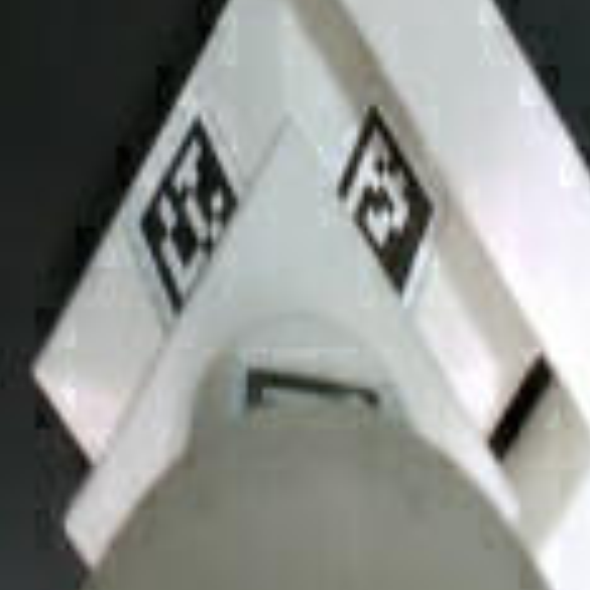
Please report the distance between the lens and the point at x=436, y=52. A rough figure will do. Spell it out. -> one hundred fifty-seven millimetres
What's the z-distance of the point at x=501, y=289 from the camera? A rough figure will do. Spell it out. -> one hundred eighty-one millimetres
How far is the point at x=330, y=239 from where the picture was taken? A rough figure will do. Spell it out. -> one hundred twenty-nine millimetres
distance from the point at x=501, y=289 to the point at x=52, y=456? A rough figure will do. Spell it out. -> one hundred eleven millimetres
